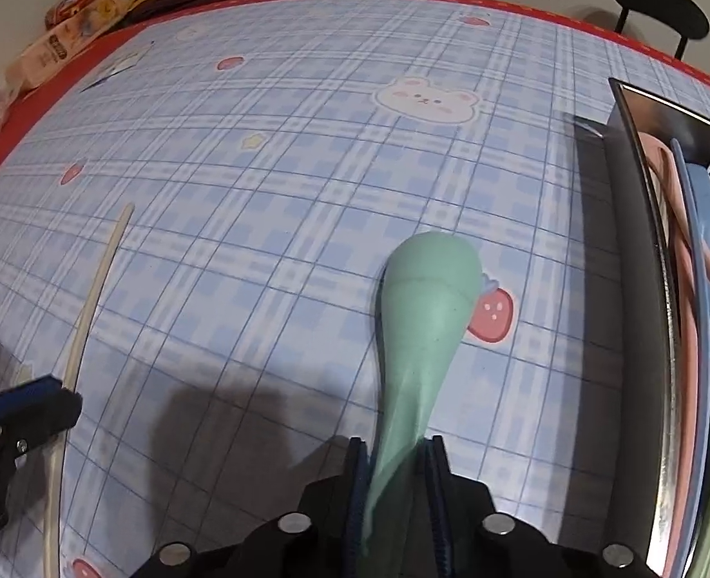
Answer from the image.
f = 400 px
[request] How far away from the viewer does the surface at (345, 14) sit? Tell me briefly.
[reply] About 13.1 inches from the camera.
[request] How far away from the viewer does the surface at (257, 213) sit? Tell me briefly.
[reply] About 7.4 inches from the camera.
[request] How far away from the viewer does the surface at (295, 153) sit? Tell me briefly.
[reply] About 8.2 inches from the camera.
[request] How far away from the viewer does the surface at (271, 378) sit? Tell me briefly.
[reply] About 5.6 inches from the camera.
